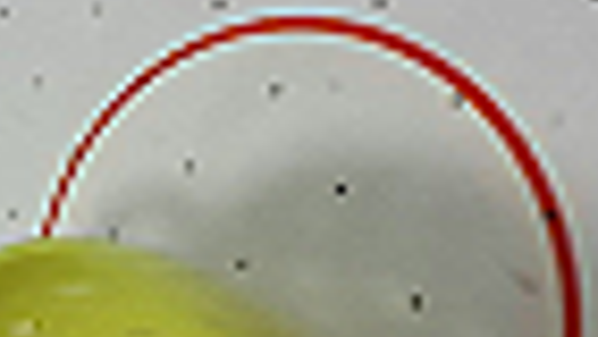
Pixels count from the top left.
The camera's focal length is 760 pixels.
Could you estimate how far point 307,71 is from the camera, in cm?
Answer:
15.6
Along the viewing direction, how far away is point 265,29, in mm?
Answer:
162
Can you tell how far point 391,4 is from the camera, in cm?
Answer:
14.9
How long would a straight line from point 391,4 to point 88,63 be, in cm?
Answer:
7.8
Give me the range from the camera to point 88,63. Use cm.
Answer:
18.6
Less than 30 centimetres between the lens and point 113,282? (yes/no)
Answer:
yes
